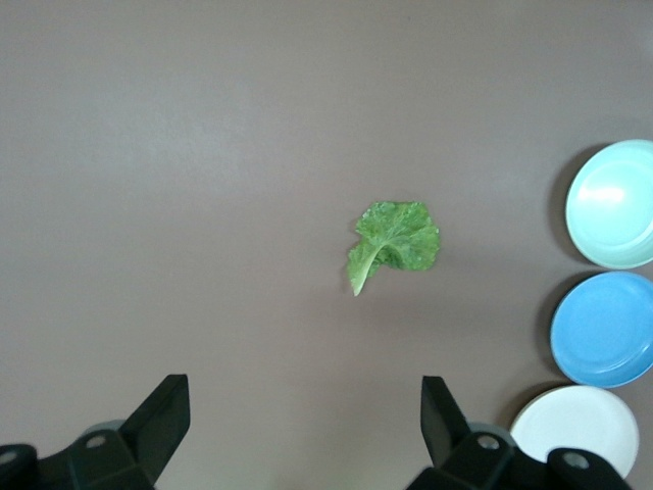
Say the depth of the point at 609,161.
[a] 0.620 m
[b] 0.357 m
a
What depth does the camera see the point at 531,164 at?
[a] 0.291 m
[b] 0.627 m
b
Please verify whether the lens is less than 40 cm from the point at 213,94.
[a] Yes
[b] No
b
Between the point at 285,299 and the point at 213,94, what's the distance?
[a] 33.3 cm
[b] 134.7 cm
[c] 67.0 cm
a
